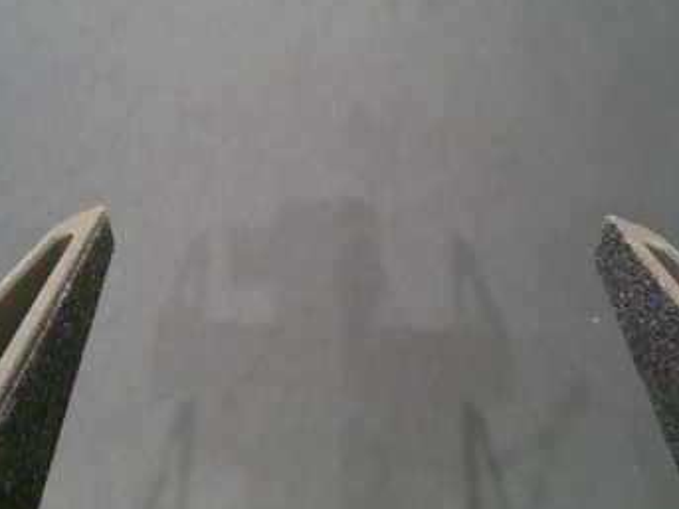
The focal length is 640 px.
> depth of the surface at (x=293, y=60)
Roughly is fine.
About 12 in.
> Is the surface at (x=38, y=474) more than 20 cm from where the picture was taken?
Nope.
